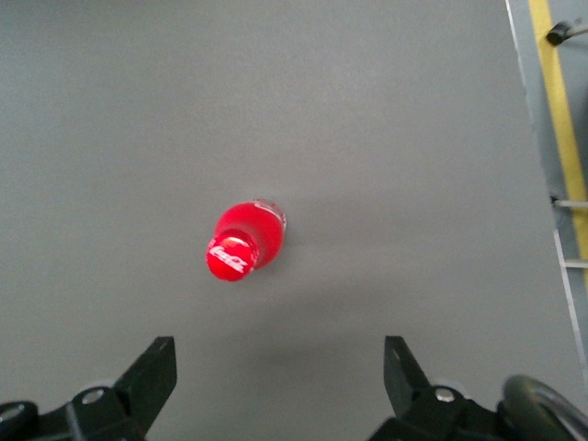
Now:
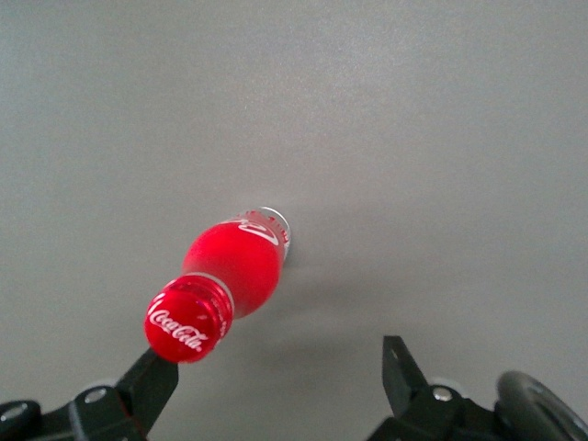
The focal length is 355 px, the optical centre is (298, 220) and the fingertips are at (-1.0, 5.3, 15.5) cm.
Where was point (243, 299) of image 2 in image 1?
[263, 249]
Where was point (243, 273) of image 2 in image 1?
[262, 232]
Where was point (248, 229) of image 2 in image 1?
[261, 207]
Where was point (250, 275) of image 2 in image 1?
[266, 234]
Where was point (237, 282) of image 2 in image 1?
[259, 237]
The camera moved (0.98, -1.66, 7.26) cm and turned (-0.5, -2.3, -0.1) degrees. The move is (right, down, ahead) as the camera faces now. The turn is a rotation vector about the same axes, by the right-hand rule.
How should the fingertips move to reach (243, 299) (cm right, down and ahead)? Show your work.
Same point in image 1: (263, 249)
Lens distortion: small
With the camera's turn undone = (263, 249) rotated by (0.5, 2.3, 0.1) degrees = (277, 246)
Parallax in y = 246 - 299 = -53 px
Pixels from centre = 246 - 220 = 26 px
Depth = (focal length × move down - pixels from centre × move ahead) / parallax = (355 × (-1.66) - 26 × 7.26) / (-53) = (-589.3 - 188.76) / (-53) = -778.06 / (-53) = 14.7 cm
Right of the camera = (x - centre x) × depth / focal length = (243 - 298) × 14.7 / 355 = -2.3 cm
Down from the camera = (y - centre y) × depth / focal length = (299 - 220) × 14.7 / 355 = 3.3 cm
From the fingertips = (right, down, depth) - fingertips = (-2.3, 3.3, 14.7) - (-1.0, 5.3, 15.5) = (-1.3, -2.0, -0.8) cm
Between the fingers? no
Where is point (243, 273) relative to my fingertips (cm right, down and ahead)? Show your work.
Same point in image 1: (262, 232)
Lens distortion: small
With the camera's turn undone = (262, 232) rotated by (0.5, 2.3, 0.1) degrees = (276, 229)
Parallax in y = 229 - 273 = -44 px
Pixels from centre = 229 - 220 = 9 px
Depth = (focal length × move down - pixels from centre × move ahead) / parallax = (355 × (-1.66) - 9 × 7.26) / (-44) = (-589.3 - 65.34) / (-44) = -654.64 / (-44) = 14.9 cm
Right of the camera = (x - centre x) × depth / focal length = (243 - 298) × 14.9 / 355 = -2.3 cm
Down from the camera = (y - centre y) × depth / focal length = (273 - 220) × 14.9 / 355 = 2.2 cm
From the fingertips = (right, down, depth) - fingertips = (-2.3, 2.2, 14.9) - (-1.0, 5.3, 15.5) = (-1.3, -3.1, -0.6) cm
Between the fingers? no
